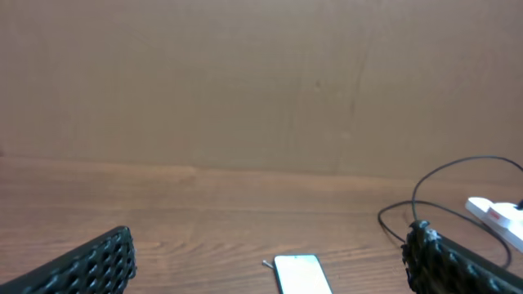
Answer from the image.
[request] Is the phone less than 200 millimeters away from the gripper tips or not?
[reply] No
